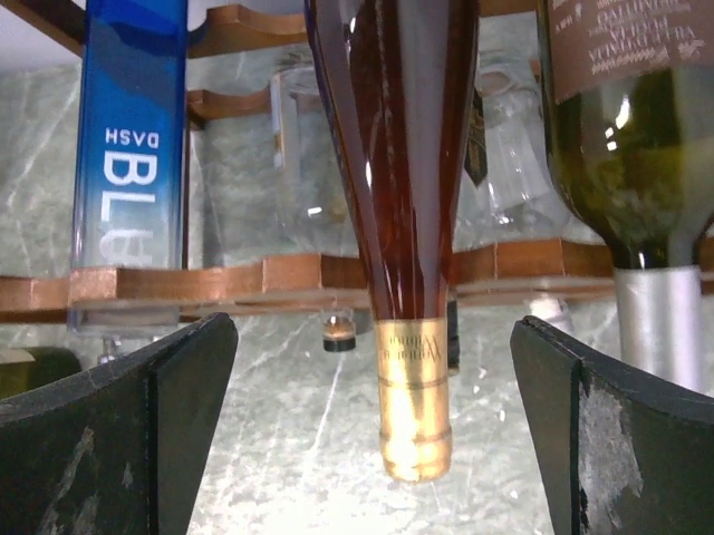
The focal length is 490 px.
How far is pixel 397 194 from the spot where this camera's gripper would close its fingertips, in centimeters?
5.6

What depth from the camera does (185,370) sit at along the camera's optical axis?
0.12m

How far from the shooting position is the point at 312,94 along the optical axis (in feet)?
1.32

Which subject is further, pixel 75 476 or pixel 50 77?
pixel 50 77

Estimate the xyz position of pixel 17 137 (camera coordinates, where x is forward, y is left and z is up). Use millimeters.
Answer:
(584, 393, 151)

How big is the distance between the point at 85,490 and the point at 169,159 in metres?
0.27

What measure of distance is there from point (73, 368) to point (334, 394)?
0.28m

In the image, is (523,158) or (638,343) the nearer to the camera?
(638,343)

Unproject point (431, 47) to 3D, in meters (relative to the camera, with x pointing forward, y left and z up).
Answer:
(0.173, -0.027, 0.080)

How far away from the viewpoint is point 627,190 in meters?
0.16

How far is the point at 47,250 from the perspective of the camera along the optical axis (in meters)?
0.56

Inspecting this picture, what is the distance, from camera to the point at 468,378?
43.0cm

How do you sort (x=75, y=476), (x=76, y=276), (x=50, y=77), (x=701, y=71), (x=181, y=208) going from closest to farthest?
(x=75, y=476)
(x=701, y=71)
(x=76, y=276)
(x=181, y=208)
(x=50, y=77)

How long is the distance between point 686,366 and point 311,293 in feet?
0.48

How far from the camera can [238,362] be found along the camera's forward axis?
19.10 inches

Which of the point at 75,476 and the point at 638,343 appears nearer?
the point at 75,476

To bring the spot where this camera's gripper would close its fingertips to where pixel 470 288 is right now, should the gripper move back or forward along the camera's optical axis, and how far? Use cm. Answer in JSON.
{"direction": "forward", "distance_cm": 5.8}

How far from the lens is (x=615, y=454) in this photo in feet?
0.26

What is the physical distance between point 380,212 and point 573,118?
7.7 centimetres

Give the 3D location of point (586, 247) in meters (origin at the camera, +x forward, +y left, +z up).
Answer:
(0.182, -0.089, 0.008)

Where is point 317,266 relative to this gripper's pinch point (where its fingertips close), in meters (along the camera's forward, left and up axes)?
(0.052, 0.021, 0.018)

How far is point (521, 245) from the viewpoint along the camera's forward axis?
182mm

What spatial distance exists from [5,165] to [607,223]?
655 millimetres

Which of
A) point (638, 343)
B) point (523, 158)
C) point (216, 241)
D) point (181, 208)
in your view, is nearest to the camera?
point (638, 343)

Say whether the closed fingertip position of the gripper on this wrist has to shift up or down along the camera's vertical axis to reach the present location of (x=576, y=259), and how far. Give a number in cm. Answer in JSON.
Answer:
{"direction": "up", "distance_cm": 2.1}

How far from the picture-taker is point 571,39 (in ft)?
0.53

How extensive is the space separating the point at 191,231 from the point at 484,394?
33.4 cm
